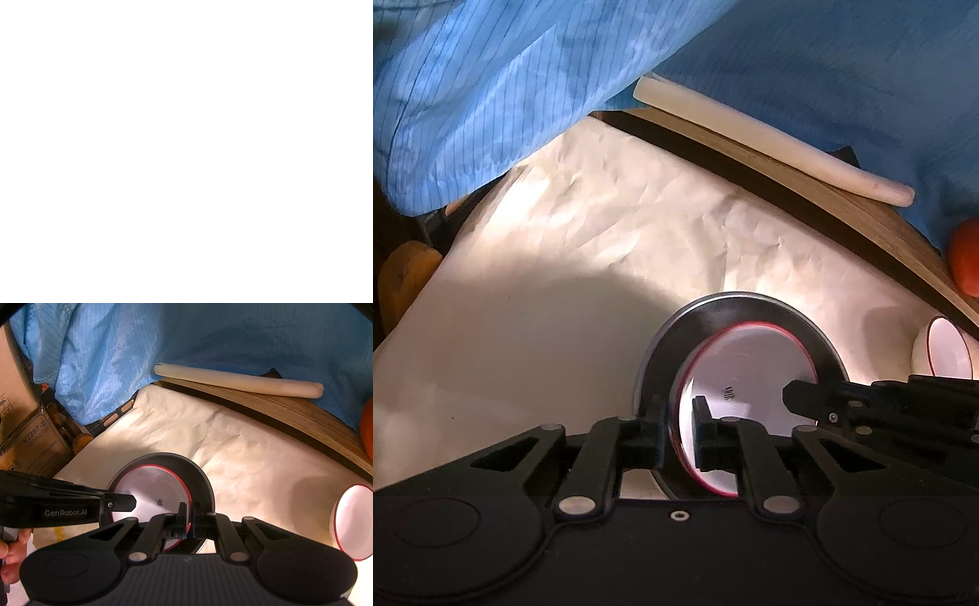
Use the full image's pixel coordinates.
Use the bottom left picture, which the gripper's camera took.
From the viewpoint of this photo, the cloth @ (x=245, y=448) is 22.1 cm away.
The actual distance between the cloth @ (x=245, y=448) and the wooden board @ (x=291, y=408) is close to 8.3 cm.
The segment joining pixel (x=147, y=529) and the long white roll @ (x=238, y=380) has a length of 18.4 cm.
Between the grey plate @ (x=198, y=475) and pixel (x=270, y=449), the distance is 11.6 cm.
